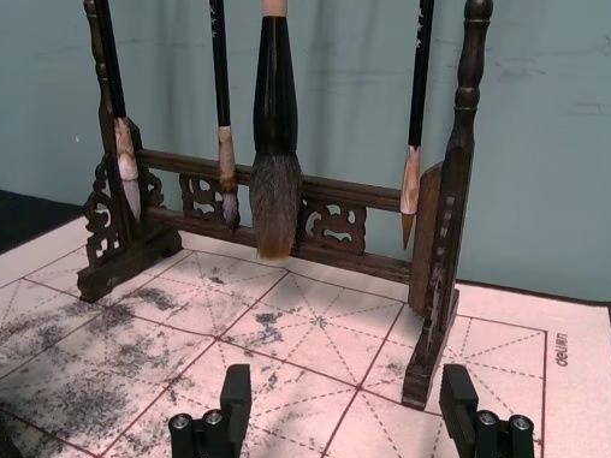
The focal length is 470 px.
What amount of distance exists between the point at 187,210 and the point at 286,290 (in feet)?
0.32

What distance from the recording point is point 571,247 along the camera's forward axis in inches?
13.43

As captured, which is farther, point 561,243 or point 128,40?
point 128,40

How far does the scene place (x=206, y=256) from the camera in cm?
42.0

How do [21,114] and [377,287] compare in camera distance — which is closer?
[377,287]

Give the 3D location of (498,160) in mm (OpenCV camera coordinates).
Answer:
(143, -51, 343)

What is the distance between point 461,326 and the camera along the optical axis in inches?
12.61

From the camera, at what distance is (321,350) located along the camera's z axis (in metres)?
0.30

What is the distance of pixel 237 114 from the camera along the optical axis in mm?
426

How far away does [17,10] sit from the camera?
1.534 feet

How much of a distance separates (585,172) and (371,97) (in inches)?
6.53

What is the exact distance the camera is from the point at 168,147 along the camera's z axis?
1.557 ft

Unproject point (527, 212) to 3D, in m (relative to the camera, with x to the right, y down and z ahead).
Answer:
(0.167, -0.013, 0.346)

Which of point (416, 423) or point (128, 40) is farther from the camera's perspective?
point (128, 40)

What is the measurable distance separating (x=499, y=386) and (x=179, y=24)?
37.9cm

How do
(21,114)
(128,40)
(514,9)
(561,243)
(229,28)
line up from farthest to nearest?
(21,114), (128,40), (229,28), (561,243), (514,9)

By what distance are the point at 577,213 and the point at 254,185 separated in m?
0.23

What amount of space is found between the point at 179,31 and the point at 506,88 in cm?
27.8

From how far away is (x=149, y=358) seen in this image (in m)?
0.30

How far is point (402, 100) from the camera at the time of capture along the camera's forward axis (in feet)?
1.18

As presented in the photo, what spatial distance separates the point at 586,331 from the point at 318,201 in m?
0.20

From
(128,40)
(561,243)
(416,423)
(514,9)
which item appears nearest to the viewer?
(416,423)

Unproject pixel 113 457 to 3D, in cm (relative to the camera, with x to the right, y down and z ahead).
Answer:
(-9.5, 11.4, 23.7)
